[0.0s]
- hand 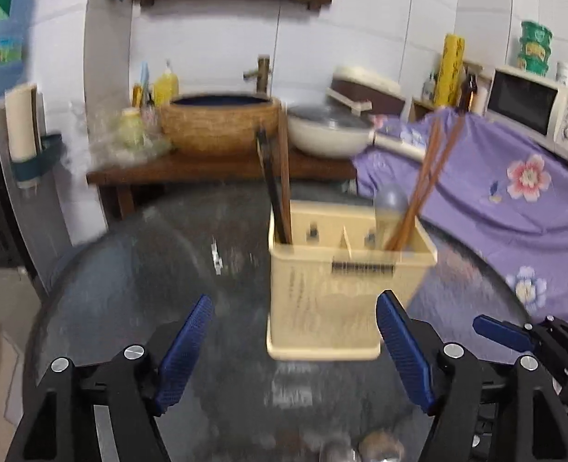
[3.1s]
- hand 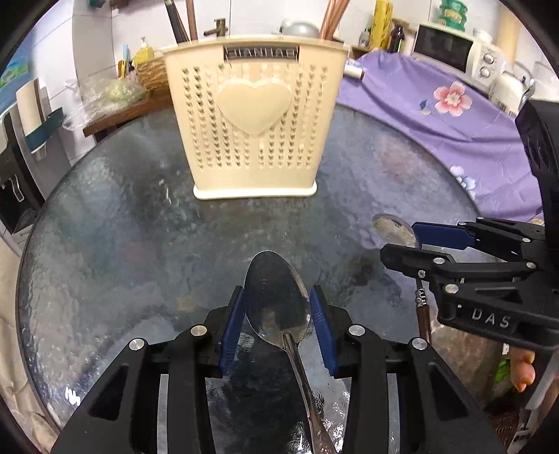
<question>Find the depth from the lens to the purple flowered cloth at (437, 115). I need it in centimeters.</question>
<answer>Looking through the camera, the purple flowered cloth at (437, 115) is about 51.8 centimeters away.</answer>
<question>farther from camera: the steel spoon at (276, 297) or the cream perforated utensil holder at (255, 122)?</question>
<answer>Of the steel spoon at (276, 297) and the cream perforated utensil holder at (255, 122), the one sitting further away is the cream perforated utensil holder.</answer>
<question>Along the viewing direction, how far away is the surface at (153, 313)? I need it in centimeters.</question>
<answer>Judging by eye, the surface at (153, 313) is 13.8 centimeters from the camera.</answer>
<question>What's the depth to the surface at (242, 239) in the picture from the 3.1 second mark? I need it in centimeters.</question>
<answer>The surface at (242, 239) in the picture from the 3.1 second mark sits 18.8 centimeters from the camera.</answer>
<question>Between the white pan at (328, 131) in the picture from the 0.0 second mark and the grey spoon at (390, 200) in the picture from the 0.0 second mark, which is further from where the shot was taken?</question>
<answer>When the grey spoon at (390, 200) in the picture from the 0.0 second mark and the white pan at (328, 131) in the picture from the 0.0 second mark are compared by camera distance, the farther is the white pan.</answer>
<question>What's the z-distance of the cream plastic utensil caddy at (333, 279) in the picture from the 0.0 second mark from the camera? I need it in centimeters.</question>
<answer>The depth at the cream plastic utensil caddy at (333, 279) in the picture from the 0.0 second mark is 22.0 centimeters.</answer>
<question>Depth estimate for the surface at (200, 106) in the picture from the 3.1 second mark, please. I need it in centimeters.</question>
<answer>The camera is separated from the surface at (200, 106) in the picture from the 3.1 second mark by 13.5 centimeters.</answer>
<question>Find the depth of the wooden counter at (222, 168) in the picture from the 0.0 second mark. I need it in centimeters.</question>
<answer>Relative to the camera, the wooden counter at (222, 168) in the picture from the 0.0 second mark sits at a depth of 71.8 centimeters.</answer>
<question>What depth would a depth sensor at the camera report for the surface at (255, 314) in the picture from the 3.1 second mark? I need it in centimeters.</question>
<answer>The depth of the surface at (255, 314) in the picture from the 3.1 second mark is 11.1 centimeters.</answer>
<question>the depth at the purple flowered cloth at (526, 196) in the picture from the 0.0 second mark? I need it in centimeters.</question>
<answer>The depth at the purple flowered cloth at (526, 196) in the picture from the 0.0 second mark is 60.9 centimeters.</answer>
